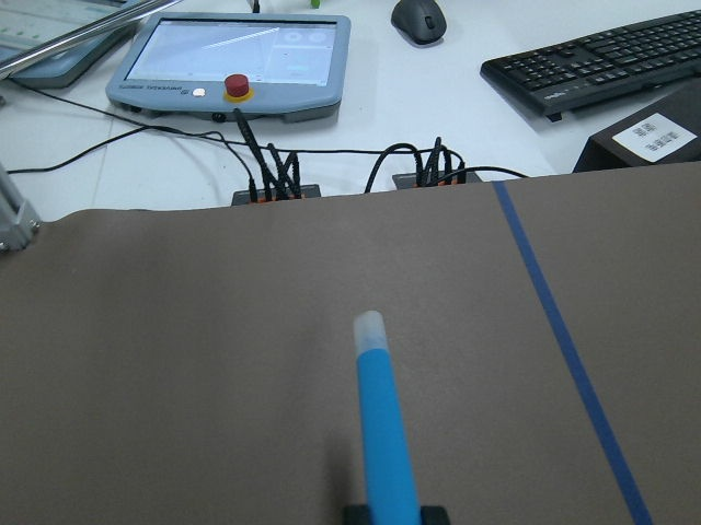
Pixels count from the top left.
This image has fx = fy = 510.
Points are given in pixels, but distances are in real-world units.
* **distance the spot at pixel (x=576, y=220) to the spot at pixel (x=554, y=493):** 21.8 centimetres.
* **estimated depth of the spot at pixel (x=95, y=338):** 33.5 centimetres.
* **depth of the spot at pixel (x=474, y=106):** 67.3 centimetres.
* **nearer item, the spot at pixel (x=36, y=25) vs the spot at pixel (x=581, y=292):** The spot at pixel (x=581, y=292).
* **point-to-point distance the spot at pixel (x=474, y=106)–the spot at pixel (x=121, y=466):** 58.4 centimetres.
